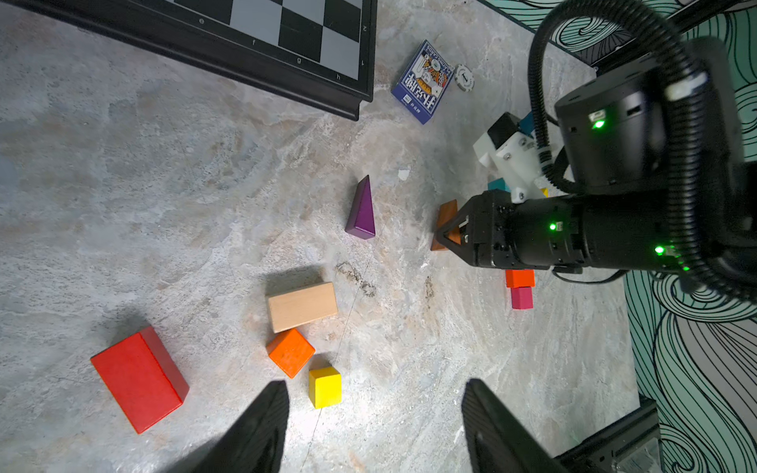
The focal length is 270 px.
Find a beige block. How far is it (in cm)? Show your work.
Pixel: (306, 304)
Edge pixels: (270, 315), (335, 298)
Apparent span = sqrt((335 - 270)^2 + (315 - 298)^2) = 67 px
True span ≈ 5.7 cm
Distance = focal length * true span / apparent span = 270 * 5.7 / 67 = 23.0 cm
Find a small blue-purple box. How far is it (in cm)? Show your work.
Pixel: (419, 89)
Edge pixels: (405, 70), (442, 93)
Apparent span = sqrt((442 - 405)^2 + (93 - 70)^2) = 44 px
True span ≈ 5.8 cm
Distance = focal length * true span / apparent span = 270 * 5.8 / 44 = 35.6 cm
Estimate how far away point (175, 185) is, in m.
0.23
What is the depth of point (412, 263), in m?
0.33
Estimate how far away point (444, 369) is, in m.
0.33
